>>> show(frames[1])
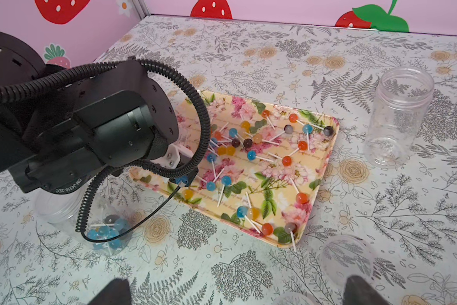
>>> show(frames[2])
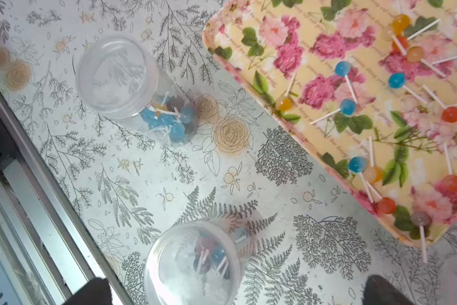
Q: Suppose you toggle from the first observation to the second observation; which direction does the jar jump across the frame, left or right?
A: Left.
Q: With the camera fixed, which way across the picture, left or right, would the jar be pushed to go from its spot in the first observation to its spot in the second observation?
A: Left.
